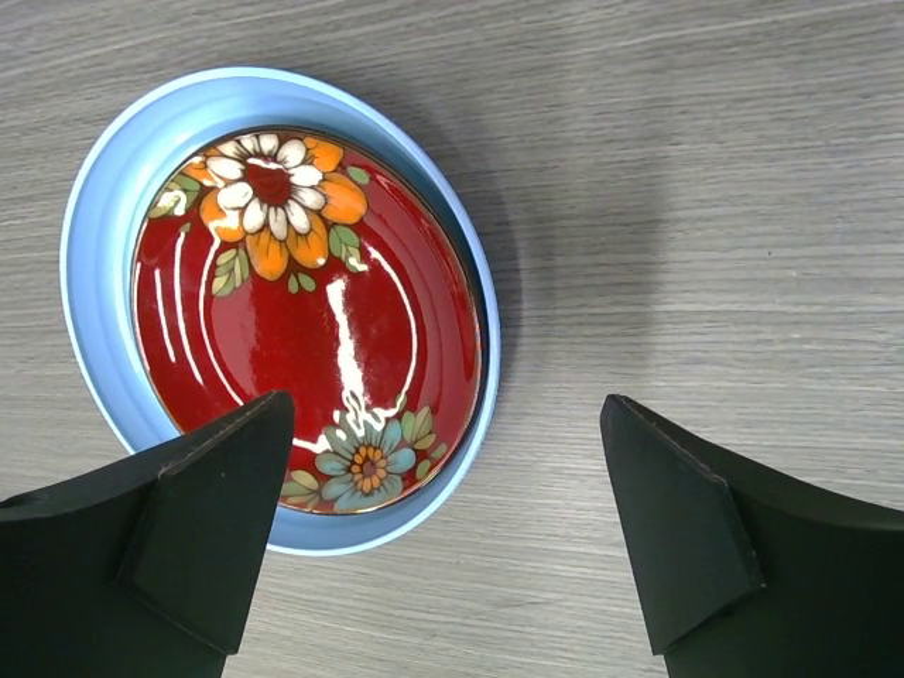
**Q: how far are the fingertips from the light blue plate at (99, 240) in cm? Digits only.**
18.4

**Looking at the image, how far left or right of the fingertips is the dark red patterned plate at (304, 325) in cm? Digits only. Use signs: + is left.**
5.9

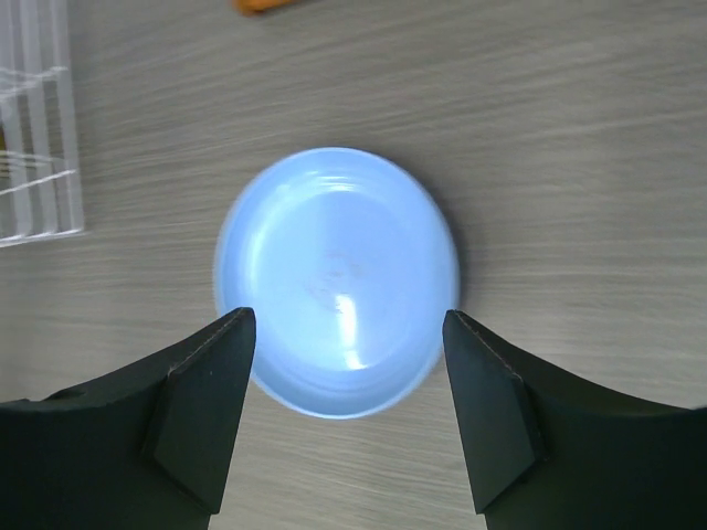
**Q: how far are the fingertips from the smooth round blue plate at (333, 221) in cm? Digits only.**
19.2

